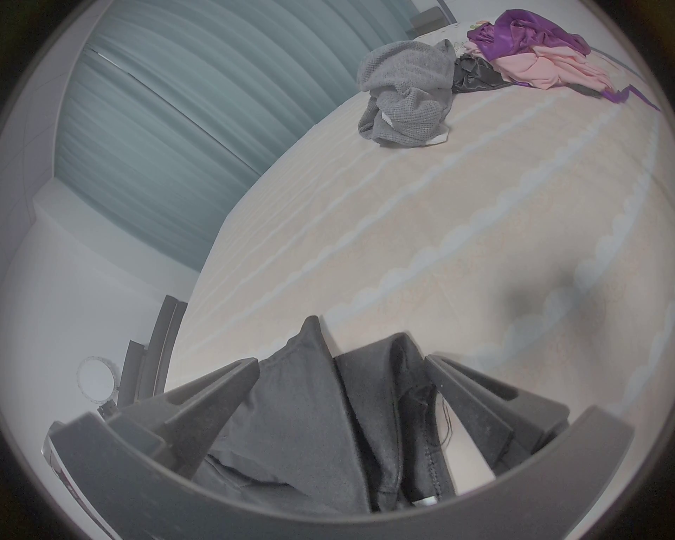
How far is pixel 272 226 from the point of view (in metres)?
0.364

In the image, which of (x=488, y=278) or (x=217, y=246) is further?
(x=217, y=246)

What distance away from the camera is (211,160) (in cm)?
116.3

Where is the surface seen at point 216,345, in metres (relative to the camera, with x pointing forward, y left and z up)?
(0.294, 0.230, -0.143)

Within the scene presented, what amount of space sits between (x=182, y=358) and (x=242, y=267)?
0.433m

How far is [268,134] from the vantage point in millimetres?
1097

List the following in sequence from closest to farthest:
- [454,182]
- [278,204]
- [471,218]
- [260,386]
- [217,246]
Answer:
[471,218] < [454,182] < [260,386] < [278,204] < [217,246]

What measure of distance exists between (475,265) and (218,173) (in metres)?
1.784

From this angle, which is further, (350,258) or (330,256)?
(330,256)

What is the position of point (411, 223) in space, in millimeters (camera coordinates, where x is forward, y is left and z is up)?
(150, -65, 41)

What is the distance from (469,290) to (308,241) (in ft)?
0.640

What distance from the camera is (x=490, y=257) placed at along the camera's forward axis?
97mm

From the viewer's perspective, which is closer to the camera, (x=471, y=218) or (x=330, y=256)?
(x=471, y=218)

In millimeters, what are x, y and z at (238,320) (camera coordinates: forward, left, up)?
(275, 164, -84)

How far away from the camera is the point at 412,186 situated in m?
0.167

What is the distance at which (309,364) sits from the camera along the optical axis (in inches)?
5.55

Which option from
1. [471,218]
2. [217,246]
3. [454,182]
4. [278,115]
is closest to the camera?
[471,218]

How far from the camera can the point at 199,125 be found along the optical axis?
36.48 inches

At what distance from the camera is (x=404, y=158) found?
0.644ft

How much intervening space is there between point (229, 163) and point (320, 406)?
1693 millimetres

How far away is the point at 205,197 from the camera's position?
1408mm

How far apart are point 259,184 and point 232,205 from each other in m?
0.872

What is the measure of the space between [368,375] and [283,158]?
1016mm
